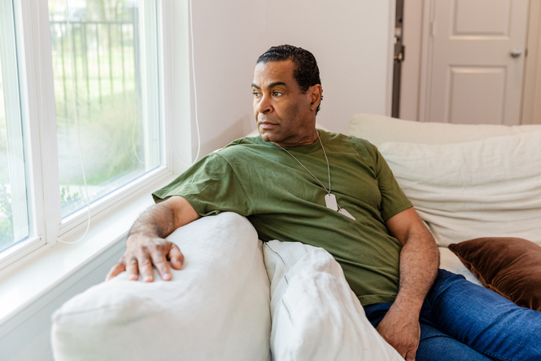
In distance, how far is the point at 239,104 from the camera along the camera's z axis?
244cm

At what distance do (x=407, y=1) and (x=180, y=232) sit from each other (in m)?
3.29

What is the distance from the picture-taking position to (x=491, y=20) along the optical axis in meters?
3.79

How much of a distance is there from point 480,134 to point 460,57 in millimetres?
2190

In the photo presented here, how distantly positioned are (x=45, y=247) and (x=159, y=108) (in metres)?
0.78

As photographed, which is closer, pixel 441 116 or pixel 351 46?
pixel 351 46

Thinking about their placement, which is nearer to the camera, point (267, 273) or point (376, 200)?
point (267, 273)

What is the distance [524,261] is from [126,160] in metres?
1.24

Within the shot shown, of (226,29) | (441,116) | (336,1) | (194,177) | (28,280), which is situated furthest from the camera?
(441,116)

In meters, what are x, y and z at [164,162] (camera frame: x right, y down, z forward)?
(-0.39, -0.07, 1.97)

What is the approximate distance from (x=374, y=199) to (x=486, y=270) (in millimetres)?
380

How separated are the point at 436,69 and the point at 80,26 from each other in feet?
10.2

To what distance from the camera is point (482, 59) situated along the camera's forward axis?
3.87m

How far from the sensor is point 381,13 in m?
2.73

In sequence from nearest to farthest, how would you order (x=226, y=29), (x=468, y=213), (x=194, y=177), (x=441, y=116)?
1. (x=194, y=177)
2. (x=468, y=213)
3. (x=226, y=29)
4. (x=441, y=116)

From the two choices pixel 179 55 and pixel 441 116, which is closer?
pixel 179 55

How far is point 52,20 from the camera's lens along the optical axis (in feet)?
4.20

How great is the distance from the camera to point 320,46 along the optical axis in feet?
9.31

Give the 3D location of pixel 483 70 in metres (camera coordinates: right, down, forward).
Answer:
(1.56, -0.81, 3.90)

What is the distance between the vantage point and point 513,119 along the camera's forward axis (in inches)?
154

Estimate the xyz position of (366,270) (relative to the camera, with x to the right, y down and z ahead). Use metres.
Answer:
(0.24, 0.22, 1.34)

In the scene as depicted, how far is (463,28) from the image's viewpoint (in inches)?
152

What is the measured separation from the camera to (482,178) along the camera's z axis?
178 centimetres
